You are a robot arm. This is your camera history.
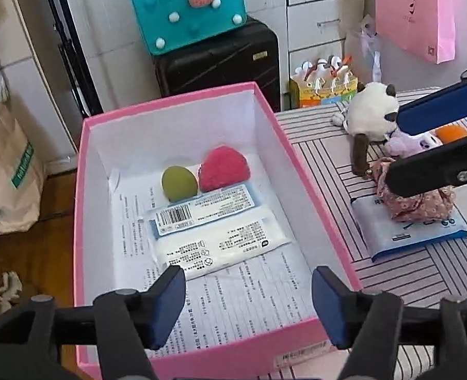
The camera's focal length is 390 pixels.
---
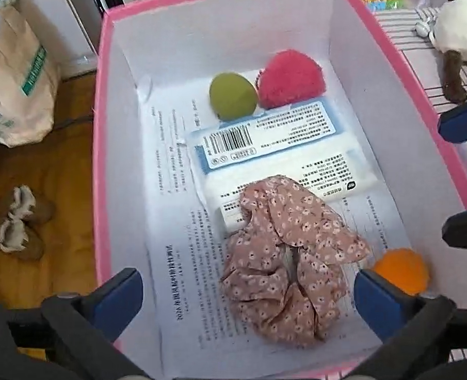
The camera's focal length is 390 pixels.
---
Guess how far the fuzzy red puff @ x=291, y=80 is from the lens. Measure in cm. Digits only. 32.6
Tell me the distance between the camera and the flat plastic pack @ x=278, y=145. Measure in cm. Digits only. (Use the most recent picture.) 30.8
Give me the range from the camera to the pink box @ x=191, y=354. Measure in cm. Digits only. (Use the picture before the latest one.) 22.8
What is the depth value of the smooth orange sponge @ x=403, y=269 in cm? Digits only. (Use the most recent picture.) 24.7
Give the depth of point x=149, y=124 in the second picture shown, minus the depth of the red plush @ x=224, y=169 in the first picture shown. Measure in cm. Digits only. -9.2
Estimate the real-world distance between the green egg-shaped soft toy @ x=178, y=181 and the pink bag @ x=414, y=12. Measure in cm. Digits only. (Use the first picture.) 94.6
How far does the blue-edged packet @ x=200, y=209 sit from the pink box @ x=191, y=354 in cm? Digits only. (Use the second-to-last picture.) 21.0
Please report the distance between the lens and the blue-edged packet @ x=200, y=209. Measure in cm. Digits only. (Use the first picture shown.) 42.1
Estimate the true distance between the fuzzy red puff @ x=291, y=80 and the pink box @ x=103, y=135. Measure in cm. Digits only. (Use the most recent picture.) 17.5
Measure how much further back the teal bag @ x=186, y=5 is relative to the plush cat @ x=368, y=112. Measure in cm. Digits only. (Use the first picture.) 44.7
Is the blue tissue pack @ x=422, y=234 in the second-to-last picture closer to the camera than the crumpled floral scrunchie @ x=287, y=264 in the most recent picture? no
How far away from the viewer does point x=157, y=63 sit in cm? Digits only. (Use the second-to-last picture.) 102.4
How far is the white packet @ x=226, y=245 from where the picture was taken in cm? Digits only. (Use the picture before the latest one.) 38.7
